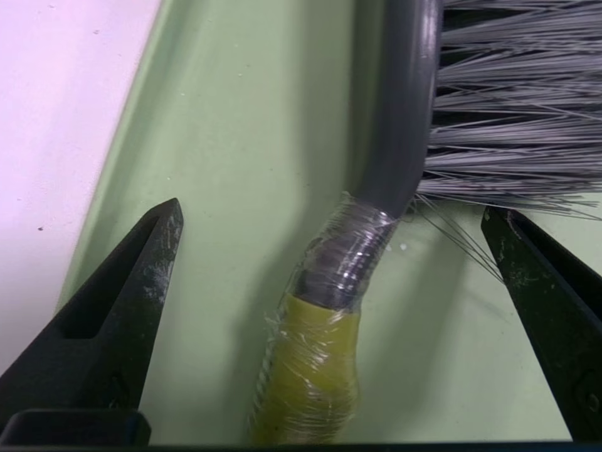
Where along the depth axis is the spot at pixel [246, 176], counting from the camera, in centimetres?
It's about 13.4cm away.
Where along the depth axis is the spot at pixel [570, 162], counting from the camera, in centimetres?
It's about 10.8cm away.
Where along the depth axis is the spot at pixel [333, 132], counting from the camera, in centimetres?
It's about 13.7cm away.
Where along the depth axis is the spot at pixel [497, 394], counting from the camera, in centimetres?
It's about 13.6cm away.
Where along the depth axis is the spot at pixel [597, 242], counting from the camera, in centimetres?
It's about 14.1cm away.
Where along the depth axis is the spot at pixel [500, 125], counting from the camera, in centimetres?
It's about 10.6cm away.
